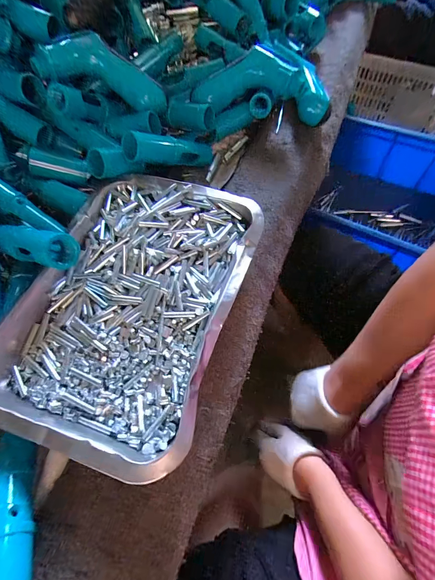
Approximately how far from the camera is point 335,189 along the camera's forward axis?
0.748 meters

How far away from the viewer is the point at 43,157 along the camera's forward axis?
32.1 centimetres

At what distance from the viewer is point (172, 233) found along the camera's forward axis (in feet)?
0.913

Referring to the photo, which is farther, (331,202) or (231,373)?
(331,202)

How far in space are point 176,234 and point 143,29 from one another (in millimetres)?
334

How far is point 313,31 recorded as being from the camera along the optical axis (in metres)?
0.450

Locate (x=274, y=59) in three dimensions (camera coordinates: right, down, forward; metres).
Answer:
(0.072, -0.287, 0.355)

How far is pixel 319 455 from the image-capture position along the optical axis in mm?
359

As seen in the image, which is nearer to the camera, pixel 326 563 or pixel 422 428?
pixel 422 428

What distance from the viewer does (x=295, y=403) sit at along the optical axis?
39.7 centimetres

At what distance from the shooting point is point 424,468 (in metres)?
0.195

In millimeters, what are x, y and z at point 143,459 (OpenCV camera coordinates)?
(-47, 110, 183)

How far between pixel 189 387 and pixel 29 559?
0.433 ft

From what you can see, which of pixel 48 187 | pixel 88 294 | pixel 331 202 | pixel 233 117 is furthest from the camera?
pixel 331 202

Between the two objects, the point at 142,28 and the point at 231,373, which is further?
the point at 142,28

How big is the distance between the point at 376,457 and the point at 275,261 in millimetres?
265

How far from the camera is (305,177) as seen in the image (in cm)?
36.1

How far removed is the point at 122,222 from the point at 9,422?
7.43 inches

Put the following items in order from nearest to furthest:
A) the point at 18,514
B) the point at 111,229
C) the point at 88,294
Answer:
the point at 18,514, the point at 88,294, the point at 111,229

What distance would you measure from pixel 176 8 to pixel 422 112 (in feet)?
3.424

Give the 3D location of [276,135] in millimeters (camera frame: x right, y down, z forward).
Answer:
(80, -207, 382)

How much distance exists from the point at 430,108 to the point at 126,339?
1368 mm

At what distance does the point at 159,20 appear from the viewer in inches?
17.52
